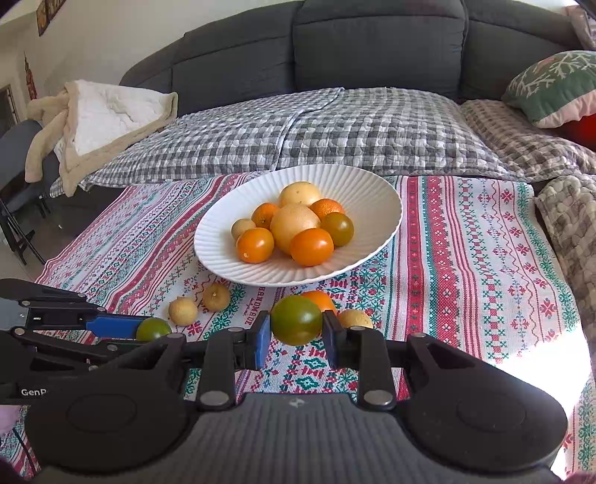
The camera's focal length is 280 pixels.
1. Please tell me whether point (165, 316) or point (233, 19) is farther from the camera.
Point (233, 19)
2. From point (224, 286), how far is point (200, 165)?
34 centimetres
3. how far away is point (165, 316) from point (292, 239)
14 centimetres
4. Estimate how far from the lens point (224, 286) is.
24 centimetres
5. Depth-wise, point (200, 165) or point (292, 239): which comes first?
Point (292, 239)
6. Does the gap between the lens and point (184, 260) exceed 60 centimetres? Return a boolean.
False
